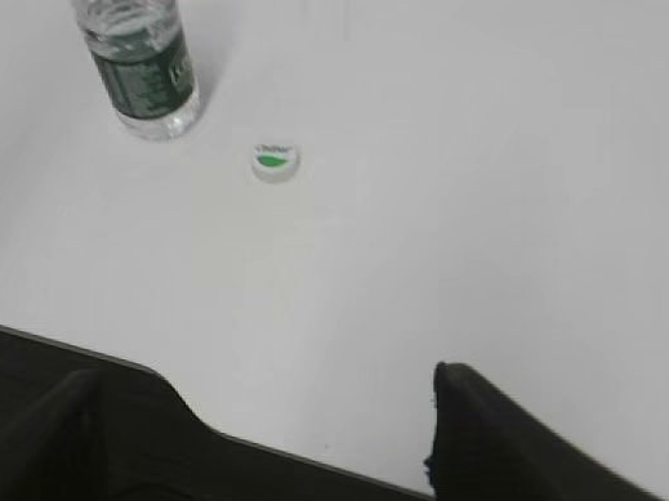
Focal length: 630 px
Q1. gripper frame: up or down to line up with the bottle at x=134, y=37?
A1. up

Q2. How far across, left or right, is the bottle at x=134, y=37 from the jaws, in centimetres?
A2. 7.1 centimetres to the left

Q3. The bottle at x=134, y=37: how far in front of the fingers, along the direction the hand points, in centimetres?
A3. 28.9 centimetres

